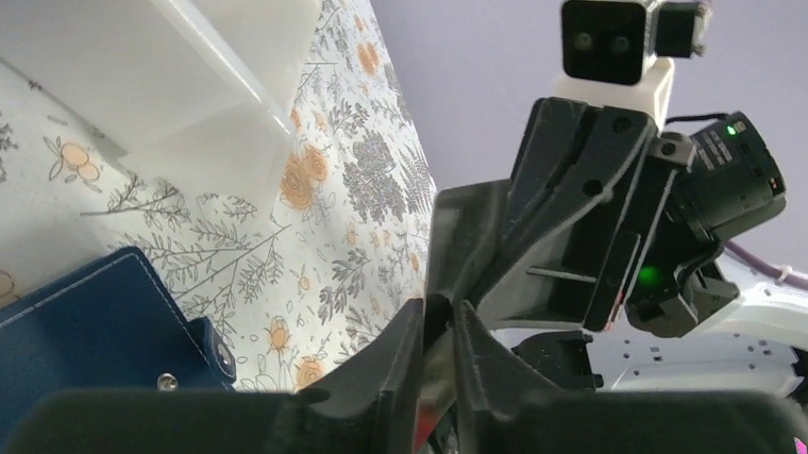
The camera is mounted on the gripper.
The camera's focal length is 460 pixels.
<question>Find the left/right offset of the card holder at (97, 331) relative to the tips of the gripper. Give it in inches.</question>
<answer>4.6 in left</answer>
